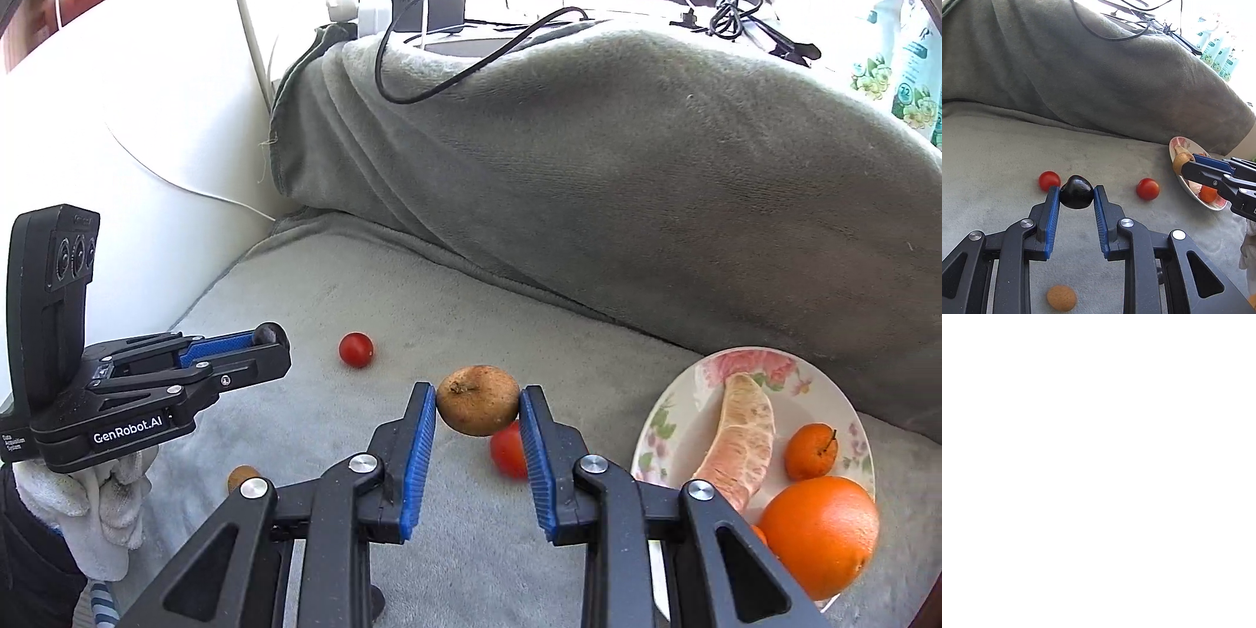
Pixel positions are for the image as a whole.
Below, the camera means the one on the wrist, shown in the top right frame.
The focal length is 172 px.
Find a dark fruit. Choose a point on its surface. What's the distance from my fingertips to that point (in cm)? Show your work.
Where the fingertips would meet: at (1076, 190), depth ≈ 13.1 cm
Dark fruit: at (1076, 192), depth ≈ 11.1 cm
Ahead = object depth - fingertip depth = 11.1 - 13.1 = -2.0 cm
Right of the fingertips ≈ 0.0 cm
Down from the fingertips ≈ -0.4 cm
Distance = sqrt(ahead^2 + right^2 + down^2) = sqrt((-2.0)^2 + 0.0^2 + (-0.4)^2) = 2.0 cm
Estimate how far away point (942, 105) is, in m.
0.216
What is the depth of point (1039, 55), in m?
0.195
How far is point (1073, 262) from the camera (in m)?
0.144
